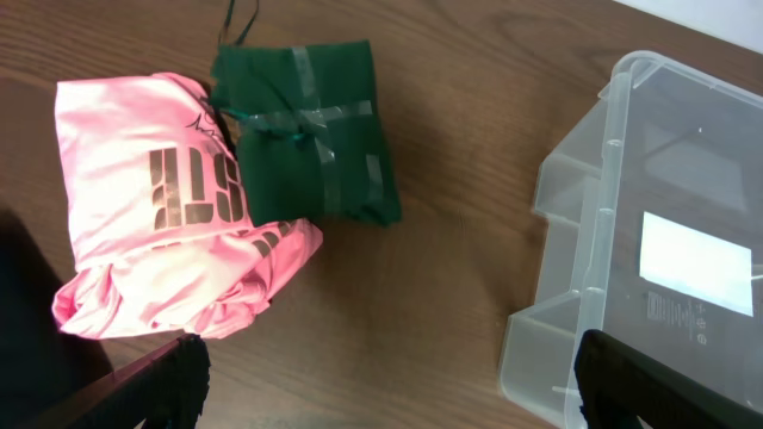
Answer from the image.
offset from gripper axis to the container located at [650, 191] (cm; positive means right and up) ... 27.3, -7.9
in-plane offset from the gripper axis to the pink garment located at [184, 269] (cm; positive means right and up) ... -14.0, -8.1
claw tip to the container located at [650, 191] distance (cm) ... 41.0
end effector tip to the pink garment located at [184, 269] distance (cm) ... 22.3
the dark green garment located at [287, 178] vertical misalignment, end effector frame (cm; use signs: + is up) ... -3.0
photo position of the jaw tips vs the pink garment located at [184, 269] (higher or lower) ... lower
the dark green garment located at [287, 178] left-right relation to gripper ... left
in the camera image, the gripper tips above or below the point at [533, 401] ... above
